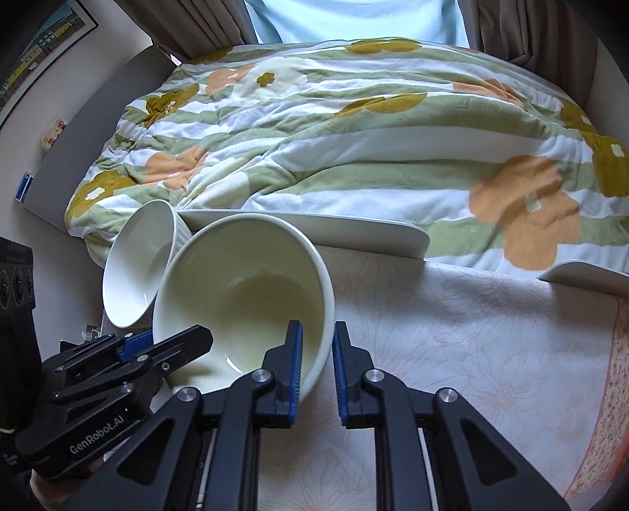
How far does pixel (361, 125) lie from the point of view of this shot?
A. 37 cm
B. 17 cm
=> A
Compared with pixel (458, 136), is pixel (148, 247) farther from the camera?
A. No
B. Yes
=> A
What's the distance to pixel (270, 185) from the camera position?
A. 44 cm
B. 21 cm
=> A
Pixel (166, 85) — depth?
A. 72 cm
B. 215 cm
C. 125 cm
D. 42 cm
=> A
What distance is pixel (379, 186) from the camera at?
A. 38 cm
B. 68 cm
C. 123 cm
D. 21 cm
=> A
